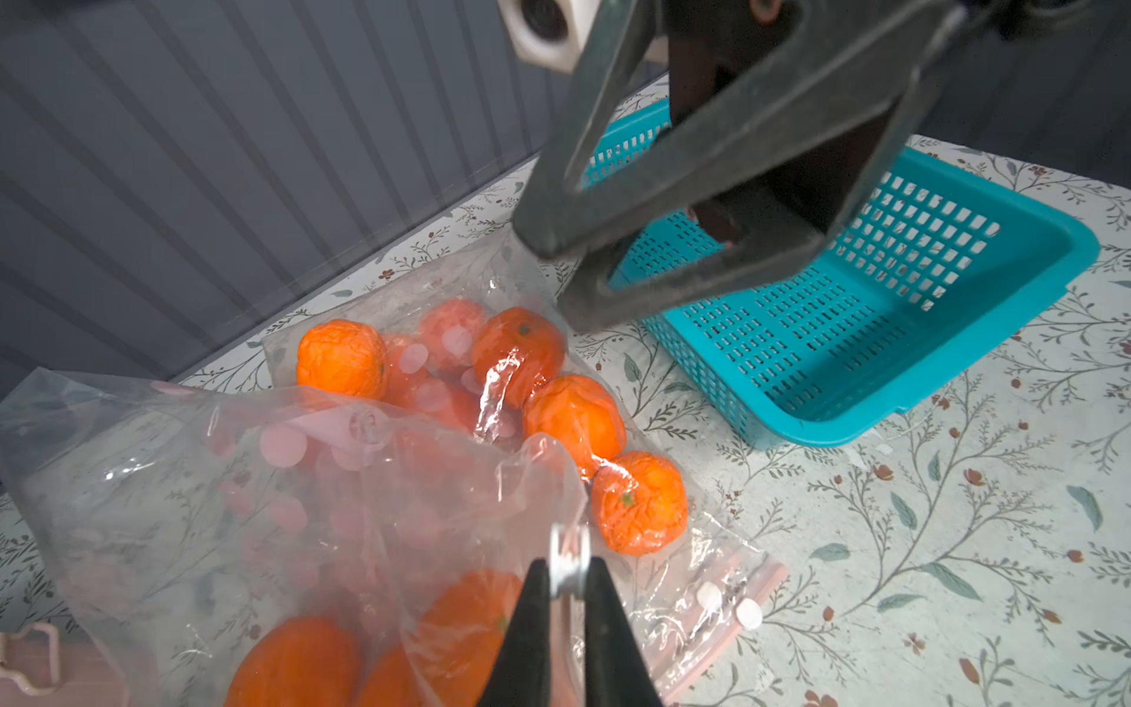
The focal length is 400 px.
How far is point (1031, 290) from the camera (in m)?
0.24
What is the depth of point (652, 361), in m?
0.37
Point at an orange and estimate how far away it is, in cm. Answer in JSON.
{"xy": [571, 410], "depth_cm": 27.0}
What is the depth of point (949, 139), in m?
0.54
